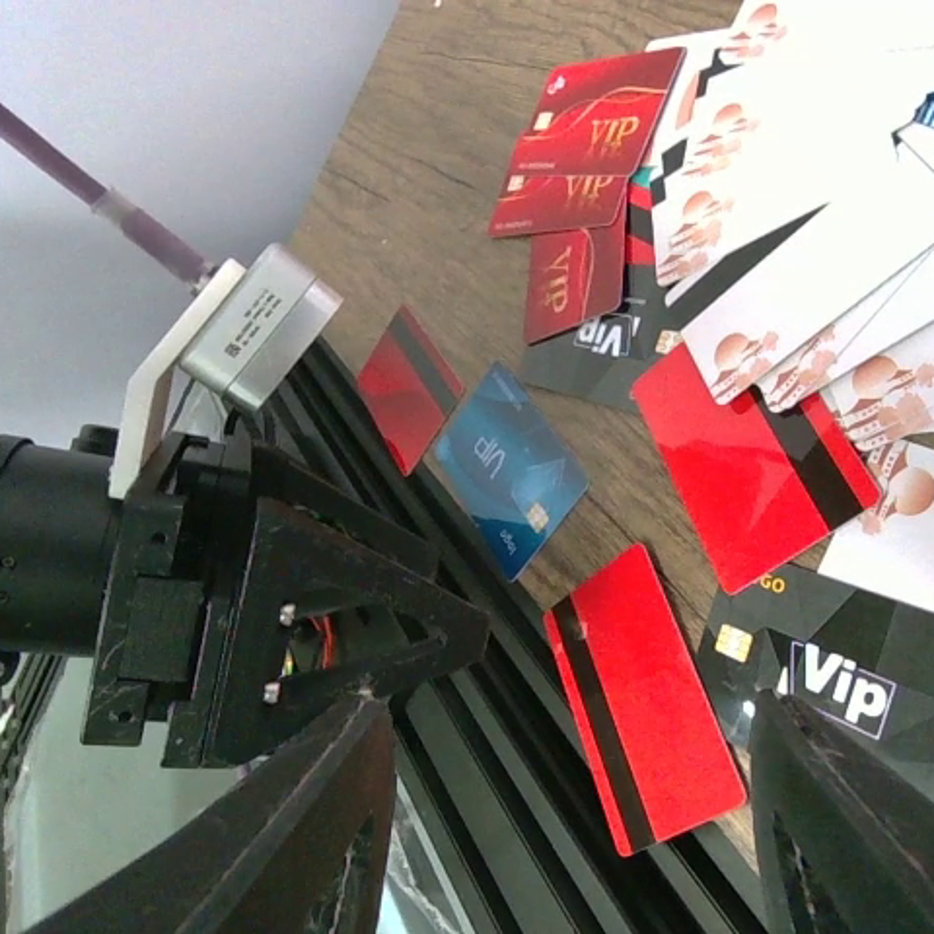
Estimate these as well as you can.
Estimate the actual length of the red card at (650, 734). Reply in plain English. It's about 0.085 m long.
Say which is nearer to the lens: the red card at (650, 734) or the dark card at (927, 689). Reply in plain English. The dark card is the nearer one.
what is distance between the red card at (650, 734) and the dark card at (927, 689)
Reply in plain English. Around 0.086 m, point to point.
